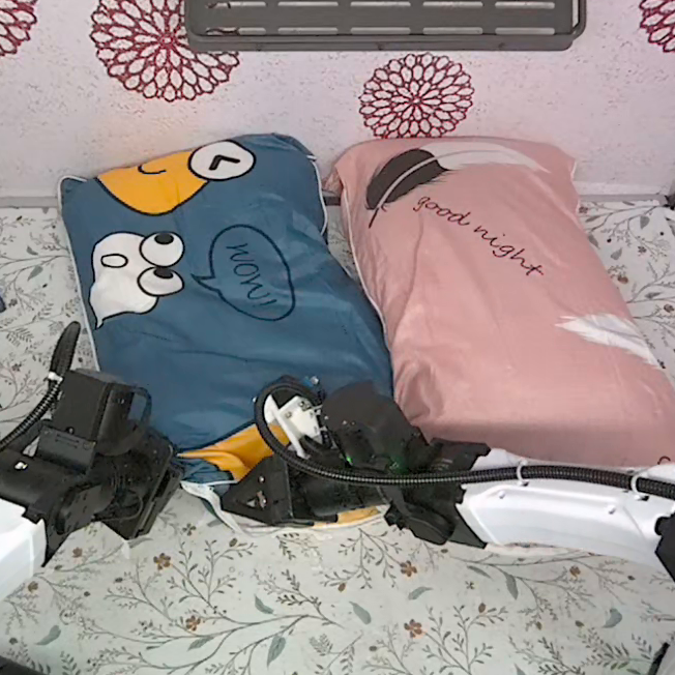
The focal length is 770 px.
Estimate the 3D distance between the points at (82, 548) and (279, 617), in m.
0.24
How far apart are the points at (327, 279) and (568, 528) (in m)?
0.54
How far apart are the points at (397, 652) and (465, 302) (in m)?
0.40
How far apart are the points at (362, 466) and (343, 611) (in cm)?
23.8
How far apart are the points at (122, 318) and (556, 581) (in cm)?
60.8
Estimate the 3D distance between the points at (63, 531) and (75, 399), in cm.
11.1
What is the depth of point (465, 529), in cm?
62.7
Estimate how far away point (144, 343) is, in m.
0.97
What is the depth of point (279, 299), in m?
1.02
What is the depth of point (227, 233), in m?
1.08
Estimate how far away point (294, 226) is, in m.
1.09
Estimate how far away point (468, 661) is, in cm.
81.0
